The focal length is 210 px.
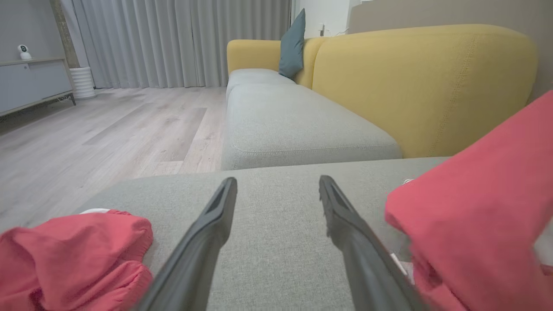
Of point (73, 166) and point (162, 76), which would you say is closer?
point (73, 166)

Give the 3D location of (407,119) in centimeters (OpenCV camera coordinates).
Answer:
(42.9, -14.9, 68.7)

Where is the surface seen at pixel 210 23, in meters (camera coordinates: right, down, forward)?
(-0.986, -2.088, 3.074)

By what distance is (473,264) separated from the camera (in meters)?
0.148

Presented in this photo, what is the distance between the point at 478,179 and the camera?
0.562ft

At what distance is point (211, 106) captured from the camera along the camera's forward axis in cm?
234.1

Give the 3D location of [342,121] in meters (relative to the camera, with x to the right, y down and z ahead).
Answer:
(0.231, -0.151, 0.739)

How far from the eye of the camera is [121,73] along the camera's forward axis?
3.148 metres

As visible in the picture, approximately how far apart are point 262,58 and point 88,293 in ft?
9.078

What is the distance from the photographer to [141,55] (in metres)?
3.095

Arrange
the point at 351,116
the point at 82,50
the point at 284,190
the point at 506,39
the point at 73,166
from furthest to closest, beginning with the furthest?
1. the point at 82,50
2. the point at 73,166
3. the point at 351,116
4. the point at 506,39
5. the point at 284,190

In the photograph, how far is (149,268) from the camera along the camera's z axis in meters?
0.221

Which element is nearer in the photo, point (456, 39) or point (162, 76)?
point (456, 39)

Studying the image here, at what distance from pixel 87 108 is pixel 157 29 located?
162.6cm

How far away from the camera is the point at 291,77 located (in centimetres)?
189.0

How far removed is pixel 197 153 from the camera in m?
1.279

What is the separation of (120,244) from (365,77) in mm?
993

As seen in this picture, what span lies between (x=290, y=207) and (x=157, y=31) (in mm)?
3785

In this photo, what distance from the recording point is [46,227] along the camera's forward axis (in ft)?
0.585

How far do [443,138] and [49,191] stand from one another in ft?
5.163

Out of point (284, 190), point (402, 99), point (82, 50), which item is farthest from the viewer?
point (82, 50)

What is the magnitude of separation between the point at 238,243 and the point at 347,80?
3.389 feet
